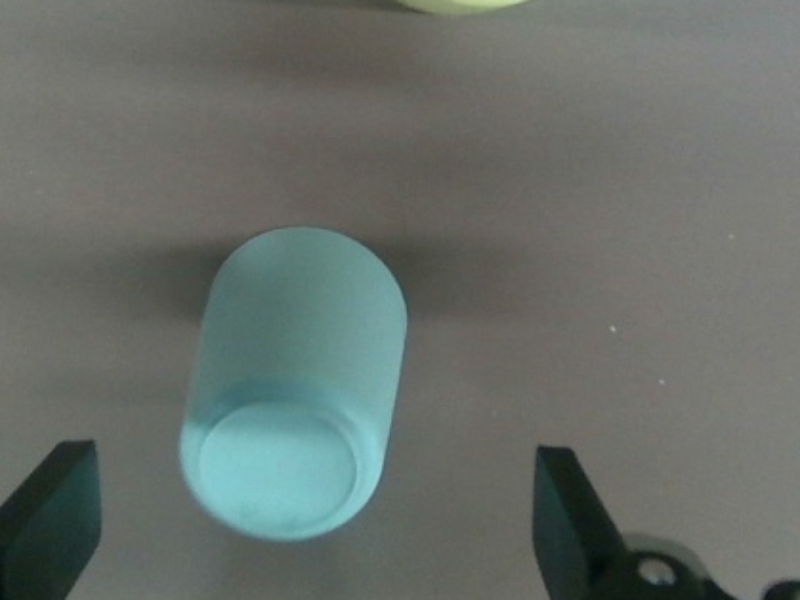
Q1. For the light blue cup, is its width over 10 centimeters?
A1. No.

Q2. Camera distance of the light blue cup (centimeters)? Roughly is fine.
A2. 19 centimeters.

